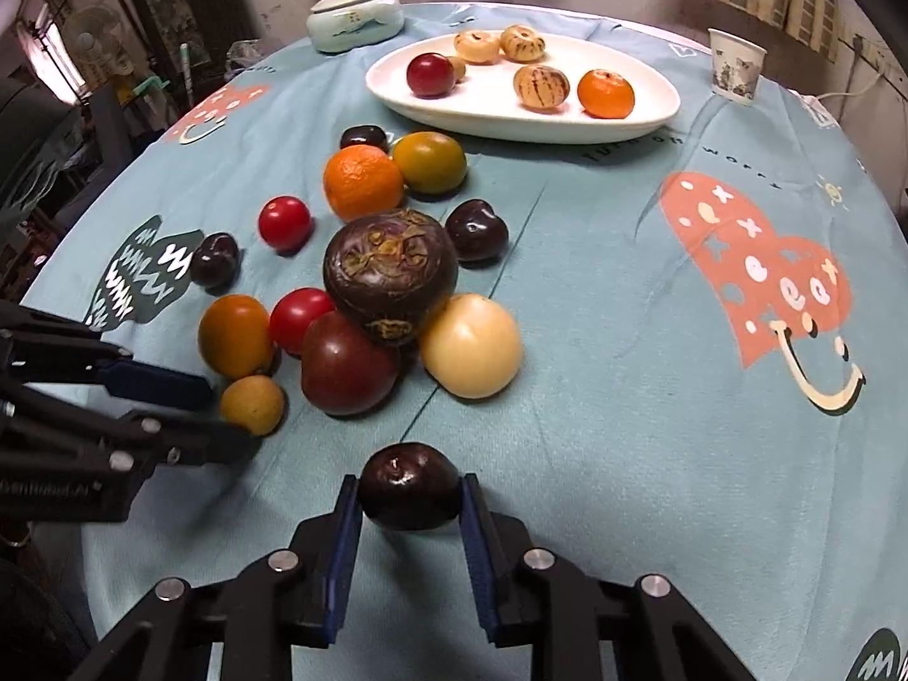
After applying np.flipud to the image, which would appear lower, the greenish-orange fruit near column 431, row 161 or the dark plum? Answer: the greenish-orange fruit
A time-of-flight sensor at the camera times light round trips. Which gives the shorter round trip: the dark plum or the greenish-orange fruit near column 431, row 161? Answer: the dark plum
